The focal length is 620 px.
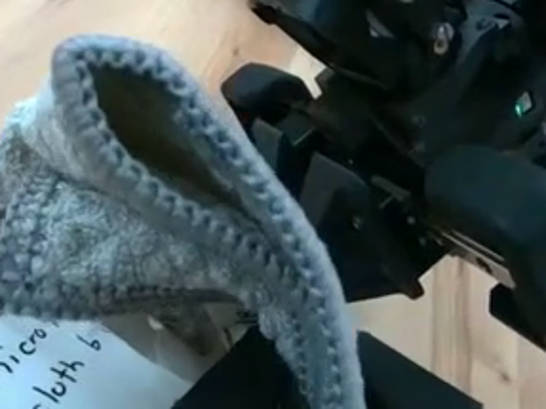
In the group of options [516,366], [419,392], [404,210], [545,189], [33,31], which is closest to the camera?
[419,392]

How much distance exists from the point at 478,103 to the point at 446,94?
0.59 inches

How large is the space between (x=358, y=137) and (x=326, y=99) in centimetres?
2.4

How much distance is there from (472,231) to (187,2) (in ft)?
0.876

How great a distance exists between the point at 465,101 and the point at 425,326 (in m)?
0.136

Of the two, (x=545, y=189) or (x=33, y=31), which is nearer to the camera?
(x=545, y=189)

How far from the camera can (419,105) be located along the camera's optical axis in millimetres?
205

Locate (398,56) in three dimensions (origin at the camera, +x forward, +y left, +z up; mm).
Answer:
(198, -39, 46)

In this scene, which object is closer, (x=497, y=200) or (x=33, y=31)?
(x=497, y=200)

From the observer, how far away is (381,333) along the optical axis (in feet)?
0.947

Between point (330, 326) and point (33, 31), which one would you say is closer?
point (330, 326)

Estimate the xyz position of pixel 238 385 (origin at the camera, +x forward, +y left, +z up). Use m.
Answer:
(0.080, 0.005, -0.024)

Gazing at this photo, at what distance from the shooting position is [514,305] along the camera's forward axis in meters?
0.186

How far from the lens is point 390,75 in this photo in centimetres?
20.1

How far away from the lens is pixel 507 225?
15.2 centimetres

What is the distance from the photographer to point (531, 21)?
0.217 m

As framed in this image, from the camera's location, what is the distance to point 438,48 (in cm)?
19.9

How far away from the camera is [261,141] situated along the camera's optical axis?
246mm

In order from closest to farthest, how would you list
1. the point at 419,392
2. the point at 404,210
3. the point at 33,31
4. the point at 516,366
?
1. the point at 419,392
2. the point at 404,210
3. the point at 33,31
4. the point at 516,366

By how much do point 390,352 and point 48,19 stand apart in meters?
0.269

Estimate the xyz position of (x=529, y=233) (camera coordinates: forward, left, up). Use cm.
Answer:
(15.2, -6.3, -0.7)

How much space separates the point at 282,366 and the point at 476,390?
237 mm

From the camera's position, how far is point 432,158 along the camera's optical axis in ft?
0.687
